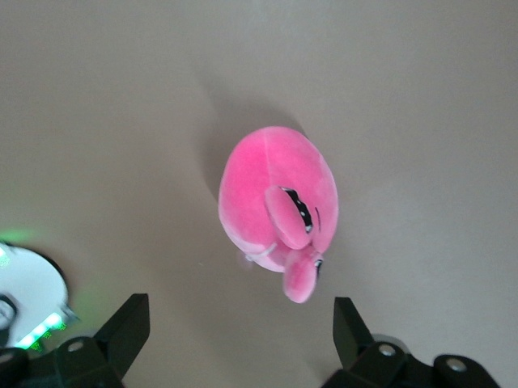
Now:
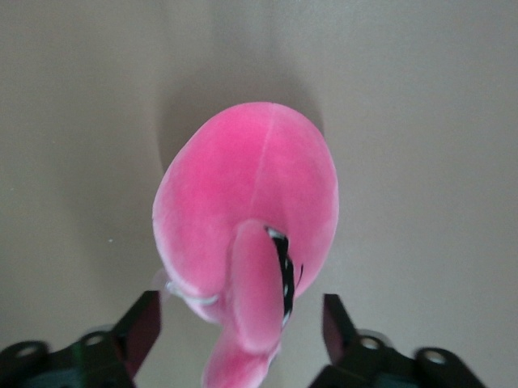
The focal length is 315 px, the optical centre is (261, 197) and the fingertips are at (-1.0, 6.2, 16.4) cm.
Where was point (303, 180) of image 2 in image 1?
[295, 161]
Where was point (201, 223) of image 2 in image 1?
[249, 207]
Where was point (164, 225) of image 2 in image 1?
[229, 219]
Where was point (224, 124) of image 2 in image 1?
[240, 151]
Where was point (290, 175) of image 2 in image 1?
[286, 160]
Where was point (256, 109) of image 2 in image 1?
[255, 135]
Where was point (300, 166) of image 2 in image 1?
[290, 154]
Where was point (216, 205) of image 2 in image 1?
[253, 193]
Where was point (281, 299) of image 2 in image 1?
[300, 216]
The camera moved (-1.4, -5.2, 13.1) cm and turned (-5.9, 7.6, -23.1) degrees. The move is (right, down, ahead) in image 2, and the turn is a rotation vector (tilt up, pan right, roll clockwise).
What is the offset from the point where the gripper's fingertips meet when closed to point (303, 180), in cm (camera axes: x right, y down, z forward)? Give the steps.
Same point in image 1: (295, 161)
Lens distortion: small
Corrected for the turn = (295, 161) rotated by (5.9, -7.6, 23.1) degrees = (272, 137)
Disparity in y = 137 - 180 = -43 px
Pixels from centre = 137 - 197 = -60 px
Depth = (focal length × move down - pixels from centre × move ahead) / disparity = (315 × (-5.2) - (-60) × 13.1) / (-43) = (-1638 - (-786)) / (-43) = -852 / (-43) = 19.8 cm
Right of the camera = (x - centre x) × depth / focal length = (303 - 261) × 19.8 / 315 = 2.6 cm
Down from the camera = (y - centre y) × depth / focal length = (180 - 197) × 19.8 / 315 = -1.1 cm
From the fingertips = (right, down, depth) - fingertips = (2.6, -1.1, 19.8) - (-1.0, 6.2, 16.4) = (3.6, -7.3, 3.4) cm
Between the fingers? no
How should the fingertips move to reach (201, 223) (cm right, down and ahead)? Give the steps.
Same point in image 1: (249, 207)
Lens distortion: small
Corrected for the turn = (249, 207) rotated by (5.9, -7.6, 23.1) degrees = (211, 161)
Disparity in y = 161 - 223 = -62 px
Pixels from centre = 161 - 197 = -36 px
Depth = (focal length × move down - pixels from centre × move ahead) / disparity = (315 × (-5.2) - (-36) × 13.1) / (-62) = (-1638 - (-471.6)) / (-62) = -1166.4 / (-62) = 18.8 cm
Right of the camera = (x - centre x) × depth / focal length = (201 - 261) × 18.8 / 315 = -3.6 cm
Down from the camera = (y - centre y) × depth / focal length = (223 - 197) × 18.8 / 315 = 1.6 cm
From the fingertips = (right, down, depth) - fingertips = (-3.6, 1.6, 18.8) - (-1.0, 6.2, 16.4) = (-2.6, -4.6, 2.4) cm
Between the fingers? no
